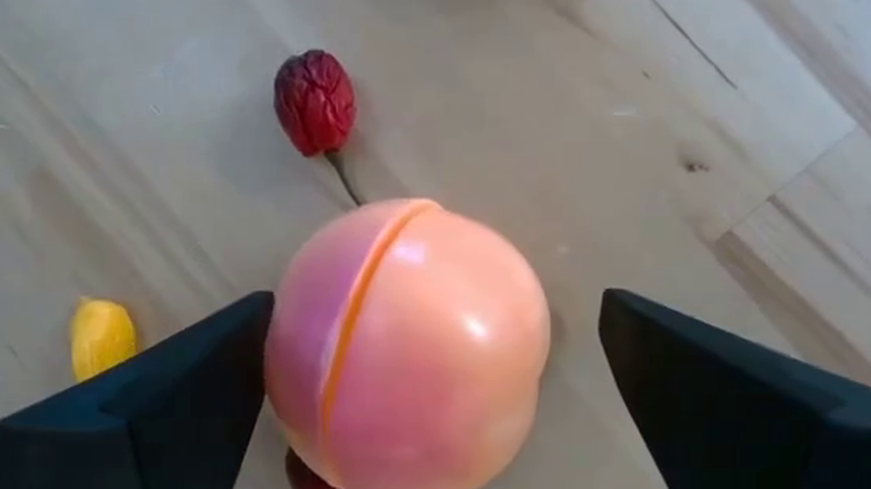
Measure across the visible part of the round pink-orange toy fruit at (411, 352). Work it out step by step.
True span ≈ 4.6 cm
Edges: (272, 322), (539, 381)
Apparent span = √((539 − 272)² + (381 − 322)²) = 273 px
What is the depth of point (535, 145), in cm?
11.5
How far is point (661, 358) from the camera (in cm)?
8.6
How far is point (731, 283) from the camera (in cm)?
11.2
